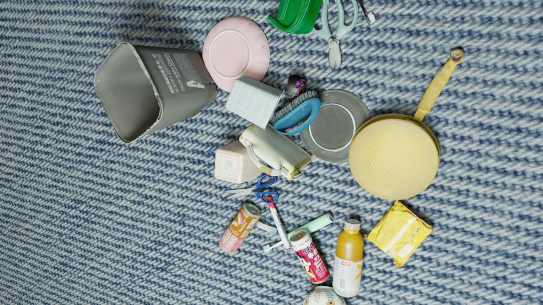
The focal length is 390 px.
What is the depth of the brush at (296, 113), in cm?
92.7
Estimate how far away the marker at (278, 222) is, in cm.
102.1
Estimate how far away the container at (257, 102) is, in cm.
94.7
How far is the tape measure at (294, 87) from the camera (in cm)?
93.1
